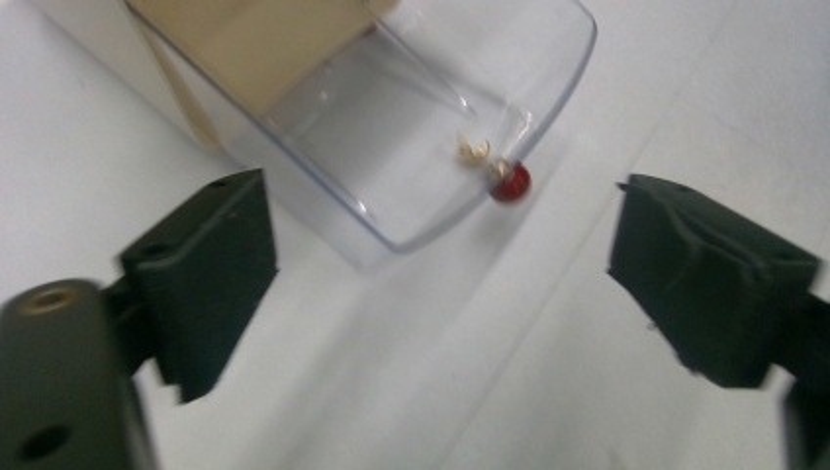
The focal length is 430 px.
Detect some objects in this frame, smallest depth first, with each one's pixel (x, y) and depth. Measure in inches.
1. red ball: [517, 183], 6.4 in
2. brown cardboard piece: [253, 49], 7.4 in
3. small gold object: [476, 155], 7.9 in
4. clear plastic container: [357, 114], 8.0 in

